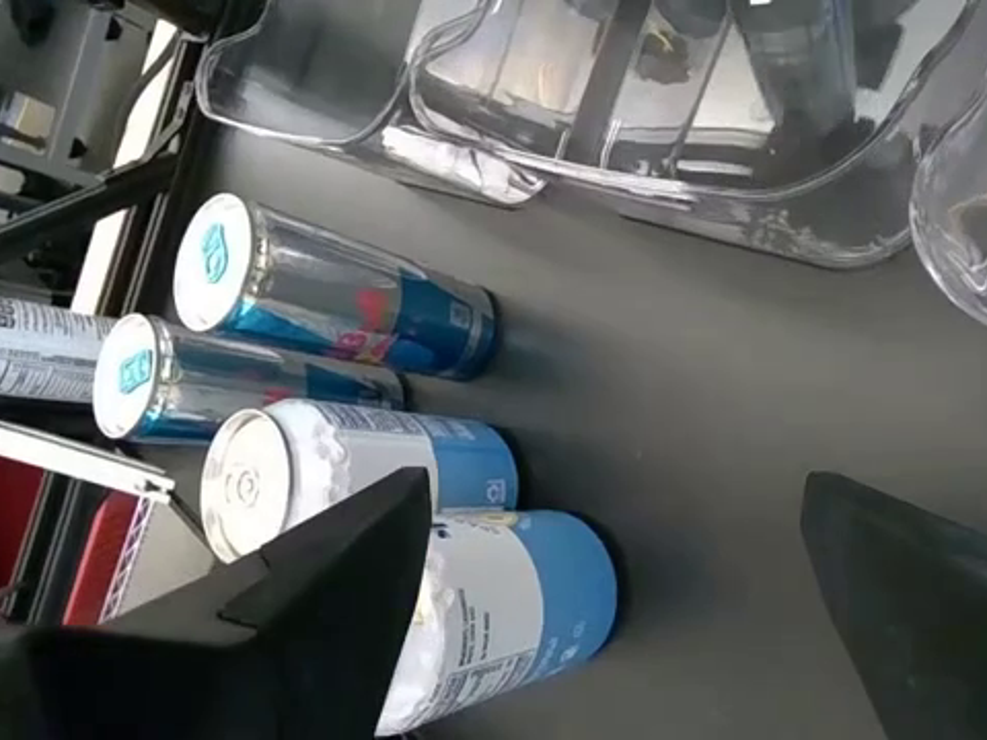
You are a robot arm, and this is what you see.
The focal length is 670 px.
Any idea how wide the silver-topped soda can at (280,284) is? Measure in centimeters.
Around 4.8cm across.
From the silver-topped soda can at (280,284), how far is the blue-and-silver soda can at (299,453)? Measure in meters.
0.063m
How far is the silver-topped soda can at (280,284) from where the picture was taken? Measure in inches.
I'd estimate 9.6in.
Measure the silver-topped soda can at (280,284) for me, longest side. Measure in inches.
Best guess, 5.5in.
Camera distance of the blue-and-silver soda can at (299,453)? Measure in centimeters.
The blue-and-silver soda can at (299,453) sits about 23.0cm away.
